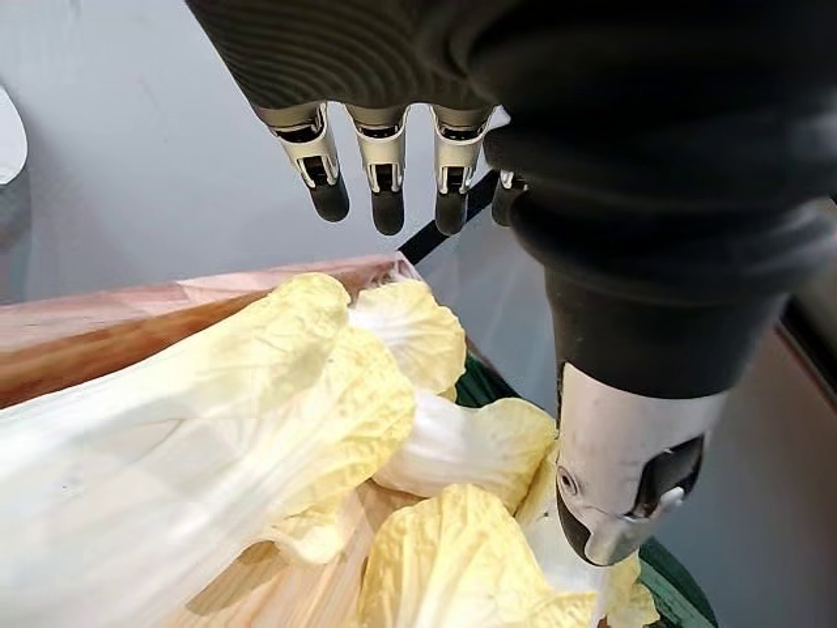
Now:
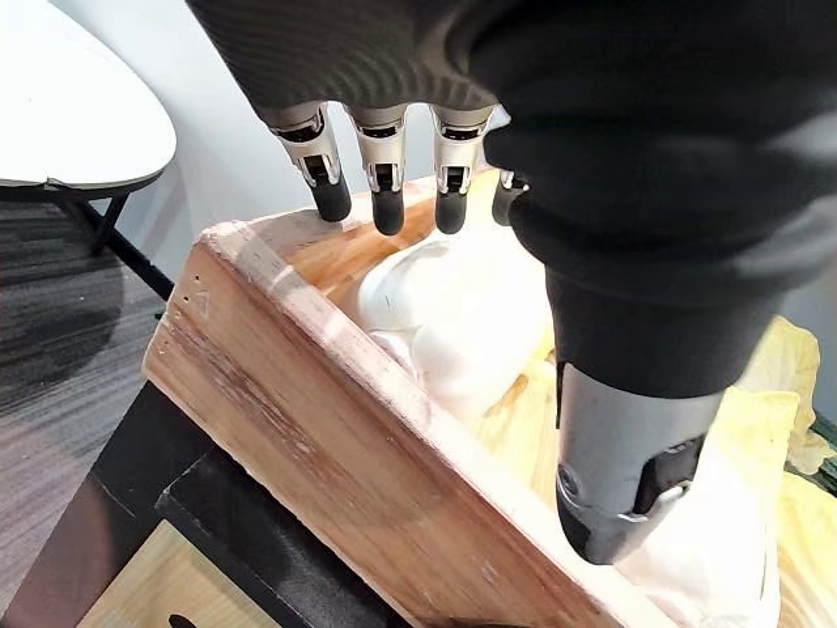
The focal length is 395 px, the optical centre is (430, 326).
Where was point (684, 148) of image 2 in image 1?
on the gripper
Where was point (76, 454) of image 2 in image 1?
out of view
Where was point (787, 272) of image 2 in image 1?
on the gripper
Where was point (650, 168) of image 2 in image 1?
on the gripper
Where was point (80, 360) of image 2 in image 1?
out of view
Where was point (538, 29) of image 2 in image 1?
on the gripper
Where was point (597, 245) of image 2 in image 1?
on the gripper
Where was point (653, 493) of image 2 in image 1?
on the gripper
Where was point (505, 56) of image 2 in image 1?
on the gripper
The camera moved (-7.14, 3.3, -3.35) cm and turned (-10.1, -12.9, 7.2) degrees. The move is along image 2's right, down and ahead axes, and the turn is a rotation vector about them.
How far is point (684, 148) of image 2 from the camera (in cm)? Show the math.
In image 1: it moves with the camera, so can't triangulate
Depth ≈ 4.2 cm
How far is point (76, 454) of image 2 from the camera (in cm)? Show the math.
In image 1: out of view, so can't triangulate
Depth ≈ 69.1 cm
